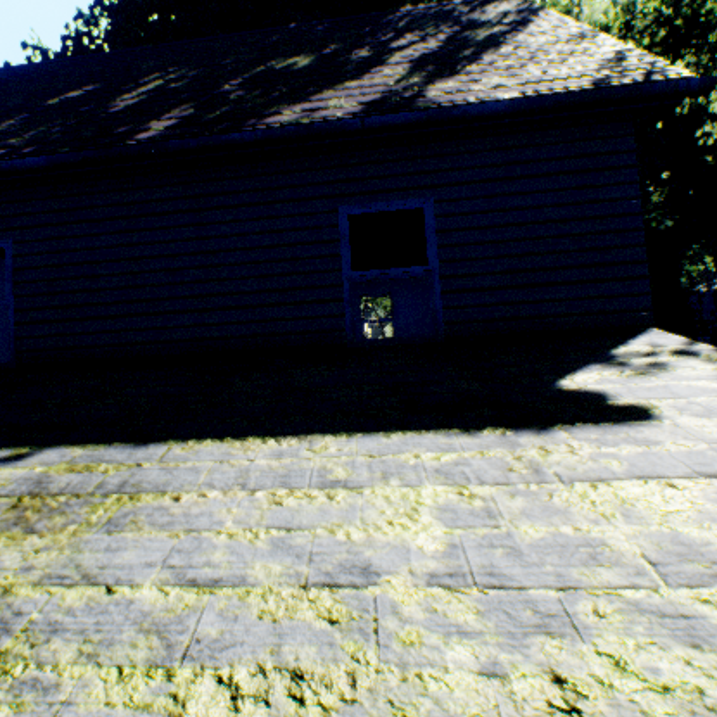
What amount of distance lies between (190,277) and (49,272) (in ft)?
5.81

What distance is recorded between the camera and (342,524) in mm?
2373

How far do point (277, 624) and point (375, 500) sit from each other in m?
0.88

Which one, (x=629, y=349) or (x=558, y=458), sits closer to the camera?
(x=558, y=458)

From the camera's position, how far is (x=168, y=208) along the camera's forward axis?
20.1 feet

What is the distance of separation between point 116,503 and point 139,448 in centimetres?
76

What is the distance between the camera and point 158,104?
711 centimetres

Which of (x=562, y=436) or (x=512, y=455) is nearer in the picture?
(x=512, y=455)

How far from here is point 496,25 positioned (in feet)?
29.0

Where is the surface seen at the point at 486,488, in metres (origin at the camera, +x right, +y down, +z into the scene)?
(0.56, 0.57, 2.66)

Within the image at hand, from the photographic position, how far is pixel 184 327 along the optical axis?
6139 millimetres

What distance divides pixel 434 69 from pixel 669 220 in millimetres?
56658

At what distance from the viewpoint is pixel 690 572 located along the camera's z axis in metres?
2.02

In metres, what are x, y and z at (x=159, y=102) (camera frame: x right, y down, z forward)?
(-2.78, -3.58, 7.18)

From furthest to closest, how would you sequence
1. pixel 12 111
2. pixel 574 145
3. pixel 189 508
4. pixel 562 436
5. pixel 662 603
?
pixel 12 111
pixel 574 145
pixel 562 436
pixel 189 508
pixel 662 603

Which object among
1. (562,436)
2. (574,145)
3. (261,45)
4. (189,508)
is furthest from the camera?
(261,45)

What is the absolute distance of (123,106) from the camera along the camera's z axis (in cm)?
725

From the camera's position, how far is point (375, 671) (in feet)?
5.24

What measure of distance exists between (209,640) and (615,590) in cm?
128

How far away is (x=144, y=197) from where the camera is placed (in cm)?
611

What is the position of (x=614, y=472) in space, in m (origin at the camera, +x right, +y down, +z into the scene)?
(1.15, 0.51, 2.78)

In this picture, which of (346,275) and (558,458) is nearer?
(558,458)

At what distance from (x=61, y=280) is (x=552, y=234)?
5571 mm
